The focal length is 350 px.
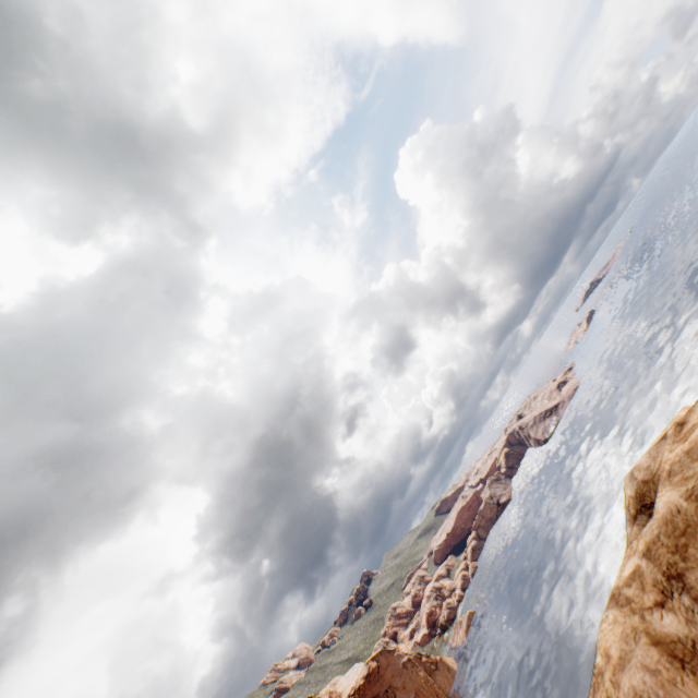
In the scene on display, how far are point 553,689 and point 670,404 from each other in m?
53.4

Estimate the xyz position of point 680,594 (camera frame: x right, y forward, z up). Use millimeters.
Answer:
(2986, 3148, -2219)

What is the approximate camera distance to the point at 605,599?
52781 millimetres

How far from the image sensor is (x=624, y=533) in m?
57.7

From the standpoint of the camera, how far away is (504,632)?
77.9m

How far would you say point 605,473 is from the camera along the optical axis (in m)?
75.8

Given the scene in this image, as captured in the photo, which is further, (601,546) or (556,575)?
(556,575)

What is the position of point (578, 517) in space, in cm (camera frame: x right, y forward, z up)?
(5003, 7606, -3672)

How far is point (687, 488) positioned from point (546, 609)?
285 ft

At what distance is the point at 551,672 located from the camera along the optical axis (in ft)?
180

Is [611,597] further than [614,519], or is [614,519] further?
[614,519]

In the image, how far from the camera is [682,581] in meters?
3.19

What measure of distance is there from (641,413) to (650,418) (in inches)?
203

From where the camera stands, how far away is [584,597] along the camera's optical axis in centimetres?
5812

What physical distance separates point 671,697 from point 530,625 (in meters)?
90.4

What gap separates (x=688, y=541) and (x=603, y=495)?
3474 inches

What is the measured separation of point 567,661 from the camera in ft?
173

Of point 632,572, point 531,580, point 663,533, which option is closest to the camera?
point 663,533

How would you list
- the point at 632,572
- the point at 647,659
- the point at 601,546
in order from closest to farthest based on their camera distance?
the point at 647,659
the point at 632,572
the point at 601,546

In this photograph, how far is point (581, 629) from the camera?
53938mm

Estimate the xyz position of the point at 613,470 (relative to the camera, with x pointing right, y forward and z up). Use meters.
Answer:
(55.60, 73.38, -25.57)

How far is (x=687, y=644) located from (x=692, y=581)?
0.49 meters

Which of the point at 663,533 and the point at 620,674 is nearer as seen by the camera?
the point at 620,674
